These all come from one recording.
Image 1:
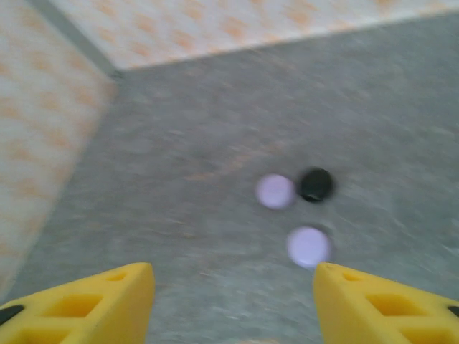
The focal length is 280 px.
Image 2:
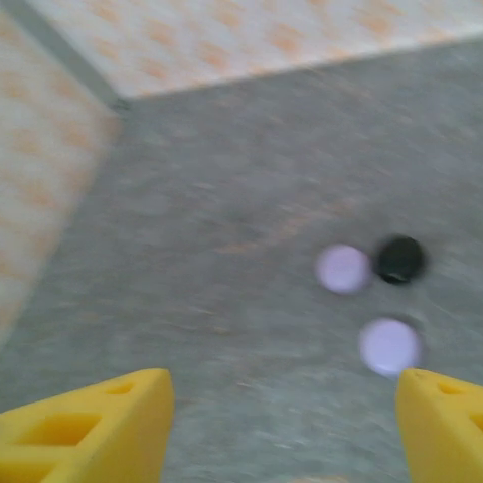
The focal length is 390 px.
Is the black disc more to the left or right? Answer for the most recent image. right
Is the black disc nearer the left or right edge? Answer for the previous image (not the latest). right
